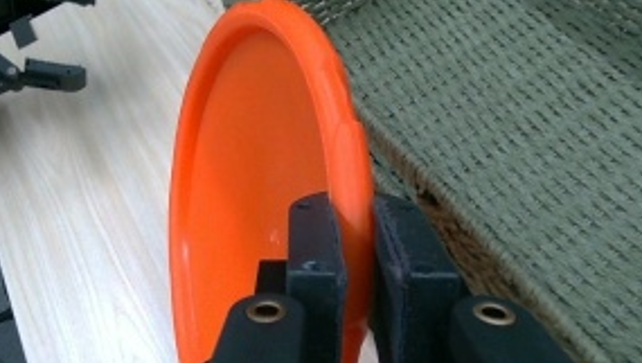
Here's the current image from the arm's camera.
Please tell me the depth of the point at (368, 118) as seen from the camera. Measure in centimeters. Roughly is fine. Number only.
24
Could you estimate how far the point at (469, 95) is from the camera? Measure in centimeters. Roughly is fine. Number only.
38
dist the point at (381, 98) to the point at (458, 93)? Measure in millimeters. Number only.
59
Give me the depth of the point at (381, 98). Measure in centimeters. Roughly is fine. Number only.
40
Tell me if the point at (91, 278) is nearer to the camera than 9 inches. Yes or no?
No
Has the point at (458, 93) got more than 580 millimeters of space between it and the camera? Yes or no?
No
